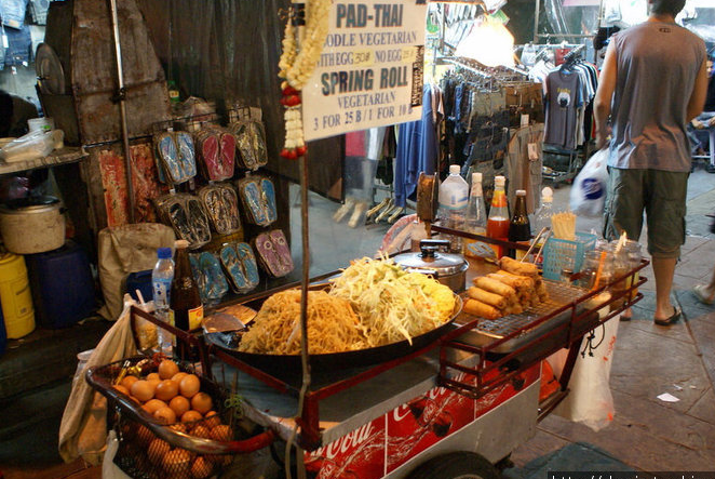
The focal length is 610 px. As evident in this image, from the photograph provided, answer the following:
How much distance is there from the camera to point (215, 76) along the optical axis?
529cm

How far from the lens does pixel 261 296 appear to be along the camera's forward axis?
2266mm

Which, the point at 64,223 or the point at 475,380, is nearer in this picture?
the point at 475,380

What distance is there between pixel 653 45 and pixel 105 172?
161 inches

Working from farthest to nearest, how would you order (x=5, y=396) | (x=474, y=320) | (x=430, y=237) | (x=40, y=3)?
(x=40, y=3) → (x=5, y=396) → (x=430, y=237) → (x=474, y=320)

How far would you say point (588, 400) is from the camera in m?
2.98

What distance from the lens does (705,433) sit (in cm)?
358

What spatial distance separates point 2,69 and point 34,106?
90.3 inches

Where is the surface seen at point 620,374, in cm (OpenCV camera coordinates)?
(184, 95, 424)

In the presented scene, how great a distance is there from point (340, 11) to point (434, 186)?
1412 millimetres

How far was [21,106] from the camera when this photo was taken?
5.22 meters

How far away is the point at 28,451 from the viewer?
3544 millimetres

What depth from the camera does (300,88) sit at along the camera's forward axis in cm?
144

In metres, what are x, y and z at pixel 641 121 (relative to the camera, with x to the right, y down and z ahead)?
(2.09, -0.87, 4.45)

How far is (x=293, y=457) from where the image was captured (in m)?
1.81

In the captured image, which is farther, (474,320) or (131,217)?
(131,217)

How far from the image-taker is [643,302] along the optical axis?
5.47 meters

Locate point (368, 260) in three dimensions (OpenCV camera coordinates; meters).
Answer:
(0.04, 0.07, 2.20)

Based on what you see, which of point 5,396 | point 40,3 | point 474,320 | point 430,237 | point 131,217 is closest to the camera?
point 474,320

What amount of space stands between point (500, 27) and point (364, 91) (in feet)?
9.61

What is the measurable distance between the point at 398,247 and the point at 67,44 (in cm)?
277

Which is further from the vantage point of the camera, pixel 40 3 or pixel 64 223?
pixel 40 3

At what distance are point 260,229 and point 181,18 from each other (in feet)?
6.26
